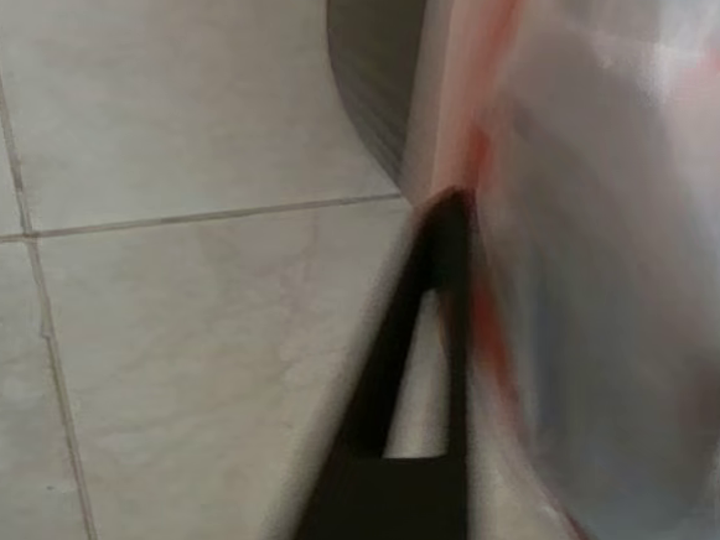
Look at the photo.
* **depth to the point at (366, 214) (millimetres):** 385
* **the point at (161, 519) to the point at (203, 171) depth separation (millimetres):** 60
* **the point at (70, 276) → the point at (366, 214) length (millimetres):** 127
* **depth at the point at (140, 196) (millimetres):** 358
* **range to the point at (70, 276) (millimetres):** 365
